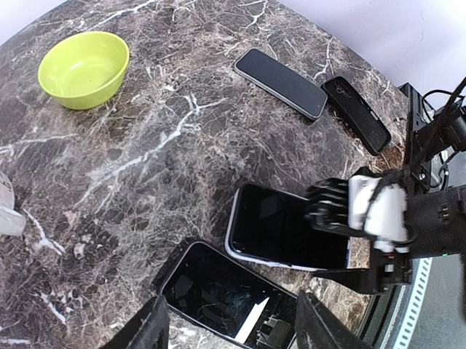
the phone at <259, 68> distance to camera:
35.2 cm
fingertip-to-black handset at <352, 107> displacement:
20.9 cm right, 4.0 cm up and 33.5 cm forward
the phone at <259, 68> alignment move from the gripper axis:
4.4 cm right and 9.2 cm up
